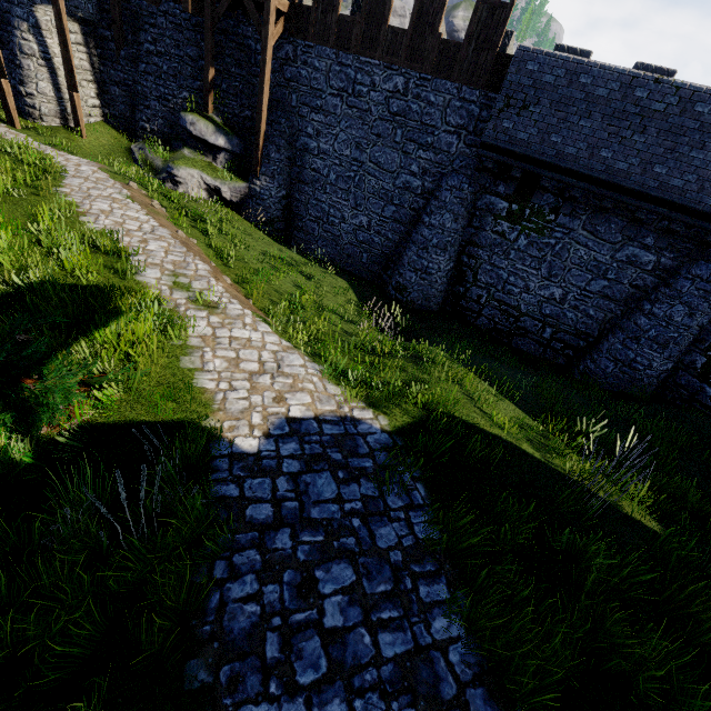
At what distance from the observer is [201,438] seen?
14.6 feet

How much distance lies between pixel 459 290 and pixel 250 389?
1160 cm

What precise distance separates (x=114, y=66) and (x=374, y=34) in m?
12.6

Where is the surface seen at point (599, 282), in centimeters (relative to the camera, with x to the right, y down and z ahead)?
(861, -257, 1255)

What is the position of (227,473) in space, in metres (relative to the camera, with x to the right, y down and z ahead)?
(-1.62, 1.50, 4.50)

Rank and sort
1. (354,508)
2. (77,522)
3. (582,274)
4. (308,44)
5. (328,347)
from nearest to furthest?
(77,522) < (354,508) < (328,347) < (582,274) < (308,44)

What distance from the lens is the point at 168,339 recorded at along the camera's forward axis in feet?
20.6

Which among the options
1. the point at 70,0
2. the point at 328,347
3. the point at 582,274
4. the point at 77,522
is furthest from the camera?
the point at 70,0

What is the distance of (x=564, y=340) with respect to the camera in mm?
13898

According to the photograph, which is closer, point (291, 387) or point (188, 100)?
point (291, 387)

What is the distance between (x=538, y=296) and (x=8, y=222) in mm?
15588

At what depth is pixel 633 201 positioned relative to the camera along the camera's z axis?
10.9 meters

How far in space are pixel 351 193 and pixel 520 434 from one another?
41.3 feet

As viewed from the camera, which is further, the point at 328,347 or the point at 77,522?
the point at 328,347

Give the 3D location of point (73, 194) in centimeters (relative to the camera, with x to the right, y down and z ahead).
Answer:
(-788, -449, 995)

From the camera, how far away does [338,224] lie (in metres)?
16.5

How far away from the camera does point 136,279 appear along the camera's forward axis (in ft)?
24.3

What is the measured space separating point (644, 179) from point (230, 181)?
15405 millimetres

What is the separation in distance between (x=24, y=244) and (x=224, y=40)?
45.1 feet

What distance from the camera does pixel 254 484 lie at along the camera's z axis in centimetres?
447

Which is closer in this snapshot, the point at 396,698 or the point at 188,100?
the point at 396,698

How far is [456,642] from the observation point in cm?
365

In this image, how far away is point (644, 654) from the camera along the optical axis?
3.78 m
